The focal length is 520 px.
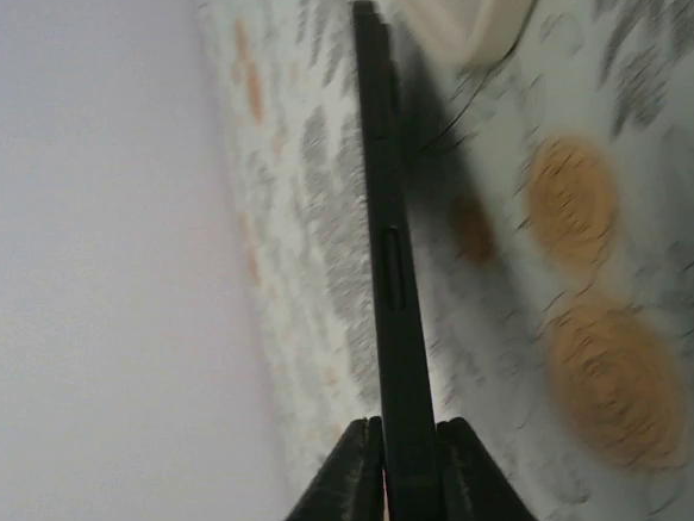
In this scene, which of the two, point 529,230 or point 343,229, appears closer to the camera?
point 529,230

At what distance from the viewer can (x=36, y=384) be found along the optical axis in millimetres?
467

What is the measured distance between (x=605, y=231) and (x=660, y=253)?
13 millimetres

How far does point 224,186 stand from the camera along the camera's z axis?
51.5cm

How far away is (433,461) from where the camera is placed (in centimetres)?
7.6

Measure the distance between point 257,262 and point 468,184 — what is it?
1.106 ft

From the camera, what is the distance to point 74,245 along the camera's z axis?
1.549 feet

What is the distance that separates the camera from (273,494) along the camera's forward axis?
0.549 meters

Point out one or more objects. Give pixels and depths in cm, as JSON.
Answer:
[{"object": "phone", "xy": [393, 272], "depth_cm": 9.4}]

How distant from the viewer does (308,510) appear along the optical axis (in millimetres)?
61

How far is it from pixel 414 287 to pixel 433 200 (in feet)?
0.241

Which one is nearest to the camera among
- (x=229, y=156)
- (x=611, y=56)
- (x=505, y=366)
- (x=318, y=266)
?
(x=611, y=56)

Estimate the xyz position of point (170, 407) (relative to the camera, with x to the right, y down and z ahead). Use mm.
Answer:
(-166, 139, 508)

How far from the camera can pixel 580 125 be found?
0.099 m

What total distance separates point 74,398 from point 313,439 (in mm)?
230

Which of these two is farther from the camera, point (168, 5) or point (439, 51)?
point (168, 5)

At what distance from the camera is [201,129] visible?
50.5 centimetres

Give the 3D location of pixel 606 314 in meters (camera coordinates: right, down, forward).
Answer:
(0.054, 0.011, 0.103)
